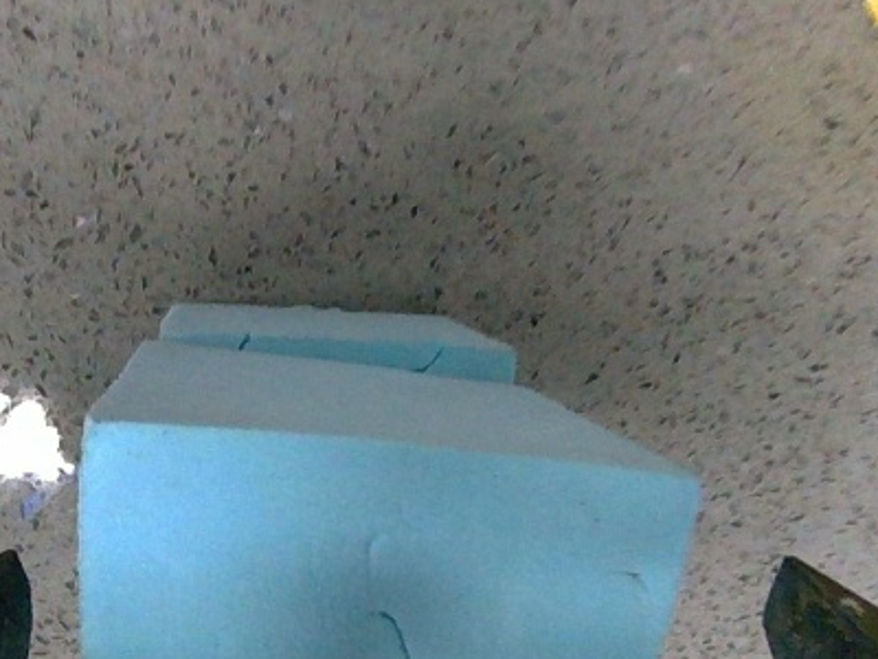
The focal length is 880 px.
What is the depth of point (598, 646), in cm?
8.9
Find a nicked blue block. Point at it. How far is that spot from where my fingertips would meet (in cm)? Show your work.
Where the fingertips would meet: at (399, 589), depth ≈ 10.2 cm
Nicked blue block: at (378, 592), depth ≈ 8.5 cm
Forward = object depth - fingertip depth = 8.5 - 10.2 = -1.7 cm
Right of the fingertips ≈ -0.4 cm
Down from the fingertips ≈ -0.3 cm
Straight-line distance = √(forward² + right² + down²) = √((-1.7)² + (-0.4)² + (-0.3)²) = 1.8 cm
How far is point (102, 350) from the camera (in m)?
0.191
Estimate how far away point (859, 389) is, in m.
0.214
